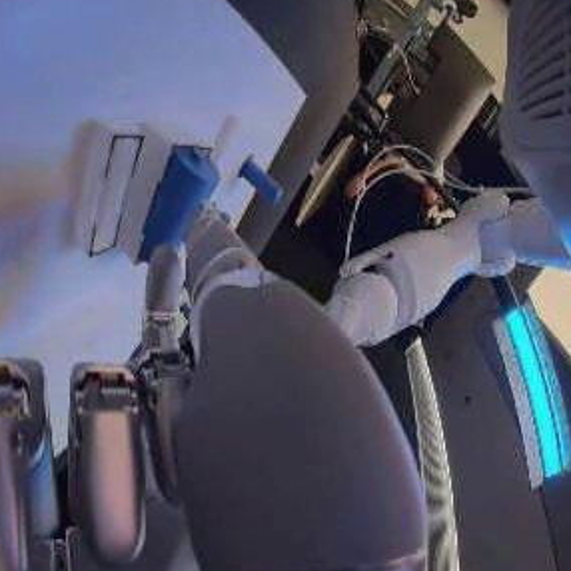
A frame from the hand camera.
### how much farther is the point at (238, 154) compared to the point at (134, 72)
13.9 centimeters

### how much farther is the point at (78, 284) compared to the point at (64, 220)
3.1 centimeters

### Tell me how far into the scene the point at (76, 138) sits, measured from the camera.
8.1 centimeters

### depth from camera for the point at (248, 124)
21.4 centimeters

